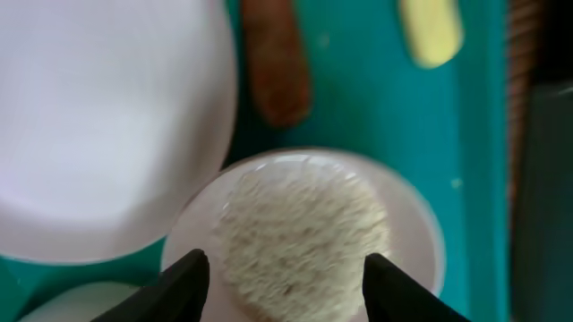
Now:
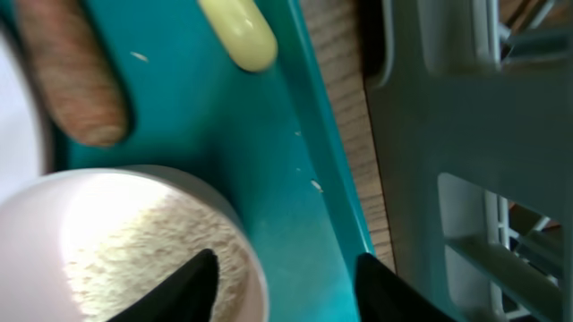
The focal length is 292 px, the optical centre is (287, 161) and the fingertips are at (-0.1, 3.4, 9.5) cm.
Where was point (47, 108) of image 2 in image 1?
[248, 90]
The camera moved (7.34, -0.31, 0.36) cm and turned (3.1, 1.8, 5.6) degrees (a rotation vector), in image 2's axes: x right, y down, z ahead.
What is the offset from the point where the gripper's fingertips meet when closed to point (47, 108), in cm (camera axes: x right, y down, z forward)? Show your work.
Match in image 1: (248, 90)
Lens distortion: small
Without the rotation = (248, 90) rotated by (-3.1, -1.8, -5.6) degrees = (233, 111)
Disparity in x = 233 - 47 = 186 px
Pixels from centre = 233 - 287 = -54 px
Depth = (focal length * move right - pixels from centre * move ahead) / disparity = (292 * 7.34 - (-54) * 0.36) / 186 = (2143.28 - (-19.44)) / 186 = 2162.72 / 186 = 11.6 cm
Right of the camera ~ -9.7 cm
Down from the camera ~ -2.2 cm
Offset = (right, down, depth) - fingertips = (-9.7, -2.2, 11.6) - (-0.1, 3.4, 9.5) = (-9.6, -5.6, 2.1) cm
If I closed now, would that point be between the fingertips? no
